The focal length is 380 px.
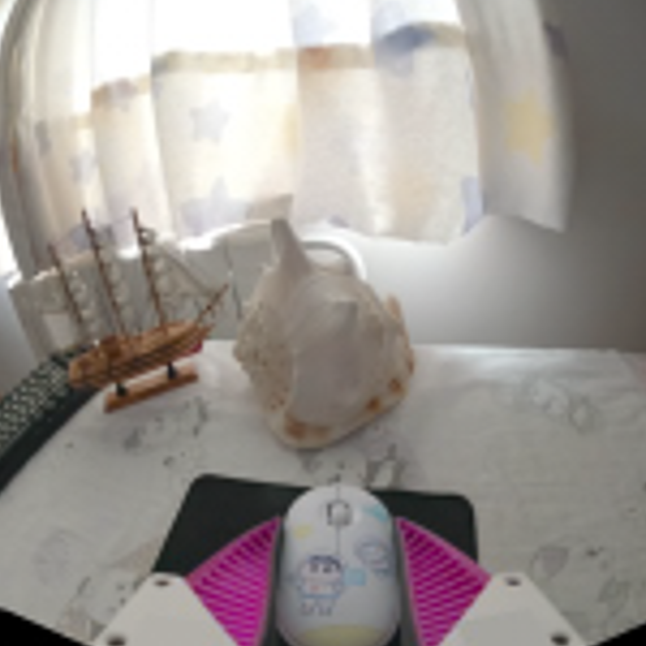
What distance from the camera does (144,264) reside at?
37.8 centimetres

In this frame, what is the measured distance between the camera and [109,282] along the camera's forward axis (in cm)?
36.4

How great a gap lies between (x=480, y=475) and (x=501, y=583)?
0.780ft

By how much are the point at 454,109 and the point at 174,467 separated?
21.32 inches

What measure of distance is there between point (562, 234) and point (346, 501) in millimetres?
658

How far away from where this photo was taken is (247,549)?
0.112 meters

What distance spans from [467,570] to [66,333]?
430 millimetres

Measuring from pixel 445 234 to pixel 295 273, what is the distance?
0.260 metres

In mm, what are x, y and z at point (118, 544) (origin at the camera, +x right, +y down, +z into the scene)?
(-183, 184, 249)

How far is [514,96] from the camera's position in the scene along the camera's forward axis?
0.461 m

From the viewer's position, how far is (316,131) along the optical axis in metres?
0.509

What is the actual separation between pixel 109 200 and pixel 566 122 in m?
0.799

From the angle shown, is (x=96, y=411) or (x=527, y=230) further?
(x=527, y=230)

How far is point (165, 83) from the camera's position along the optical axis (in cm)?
48.9

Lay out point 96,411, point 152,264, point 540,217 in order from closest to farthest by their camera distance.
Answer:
1. point 152,264
2. point 96,411
3. point 540,217

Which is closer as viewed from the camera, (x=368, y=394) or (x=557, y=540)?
(x=557, y=540)

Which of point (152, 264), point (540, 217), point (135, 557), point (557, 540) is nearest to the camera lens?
point (557, 540)

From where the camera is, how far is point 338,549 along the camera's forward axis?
0.114 meters

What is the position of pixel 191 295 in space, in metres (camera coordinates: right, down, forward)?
(-0.155, -0.037, 0.428)

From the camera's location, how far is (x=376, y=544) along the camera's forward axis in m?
0.119

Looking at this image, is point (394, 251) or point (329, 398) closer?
point (329, 398)

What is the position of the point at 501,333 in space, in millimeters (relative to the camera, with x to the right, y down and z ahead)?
(354, 13, 692)

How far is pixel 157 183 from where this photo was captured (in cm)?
64.3
